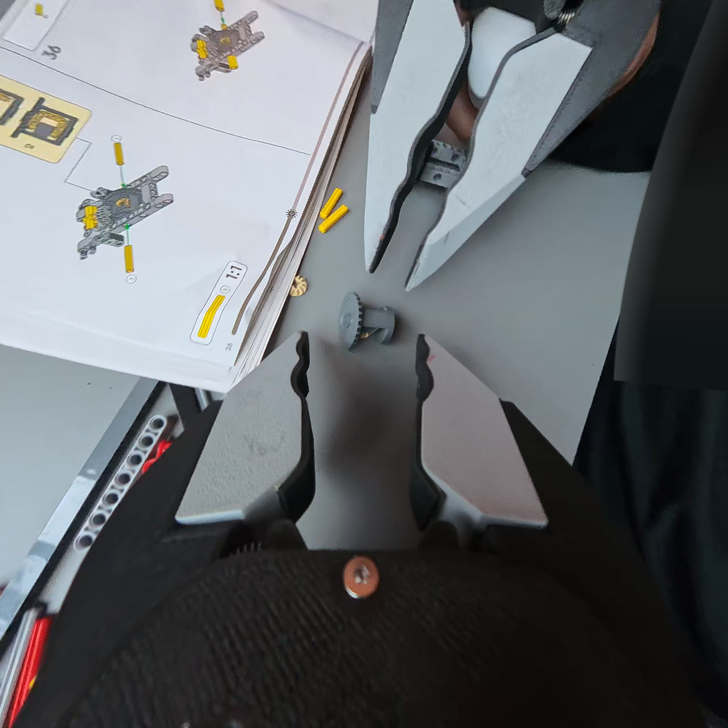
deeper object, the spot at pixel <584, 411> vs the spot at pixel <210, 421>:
the spot at pixel <584, 411>
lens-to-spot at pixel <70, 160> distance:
16.3 cm
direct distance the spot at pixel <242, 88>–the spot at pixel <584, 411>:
28.9 cm
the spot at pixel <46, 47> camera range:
17.4 cm
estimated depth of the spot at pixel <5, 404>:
13.1 cm
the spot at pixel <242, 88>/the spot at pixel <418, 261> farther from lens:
the spot at pixel <242, 88>
